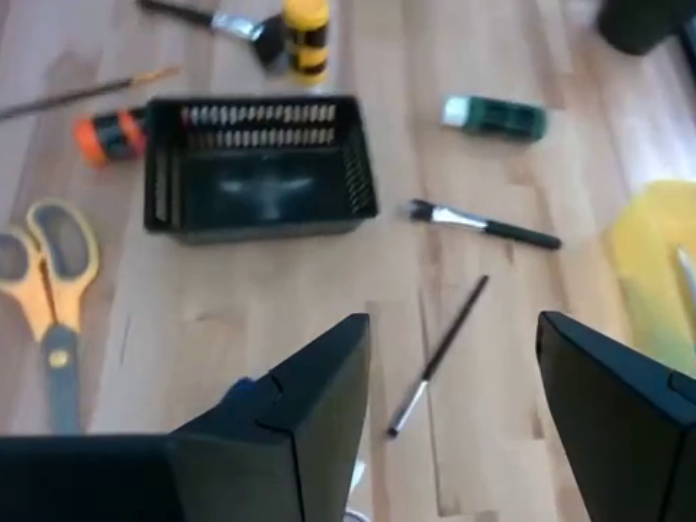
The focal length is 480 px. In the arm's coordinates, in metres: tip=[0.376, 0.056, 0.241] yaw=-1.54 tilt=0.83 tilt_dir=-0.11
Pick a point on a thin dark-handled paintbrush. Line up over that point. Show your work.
Thin dark-handled paintbrush: pixel (403, 412)
Going straight down, the gripper lands at: (382, 441)
Gap right in the picture ≈ 0.015 m
Gap up in the picture ≈ 0.020 m
Picture right, in the arm's axes = (cos(yaw), sin(yaw)) = (cos(-1.54), sin(-1.54)) = (0.031, -1.000)
Picture up, in the arm's axes = (-sin(yaw), cos(yaw)) = (1.000, 0.031)
Move = gap right × picture right + gap up × picture up = 0.015 × (0.031, -1.000) + 0.020 × (1.000, 0.031) = (0.020, -0.014) m
Target = tip + move = (0.376, 0.056) + (0.020, -0.014) = (0.396, 0.042) m
Length of the move = √(0.020² + (-0.014)²) = 0.024 m
Lined up before the move (within 0.02 m)? 0.024 ≥ 0.02, so no
